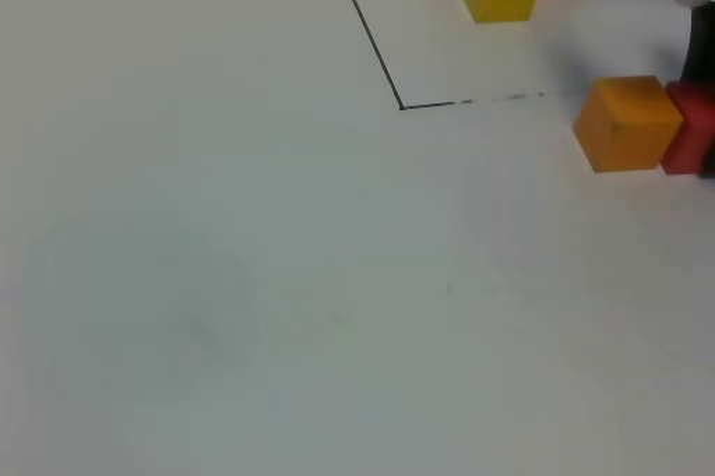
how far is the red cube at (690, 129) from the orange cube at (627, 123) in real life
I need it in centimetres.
3.8 centimetres

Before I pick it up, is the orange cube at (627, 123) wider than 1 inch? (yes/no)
yes

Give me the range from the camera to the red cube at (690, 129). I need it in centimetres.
49.8 centimetres

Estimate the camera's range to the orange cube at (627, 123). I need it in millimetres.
494 millimetres

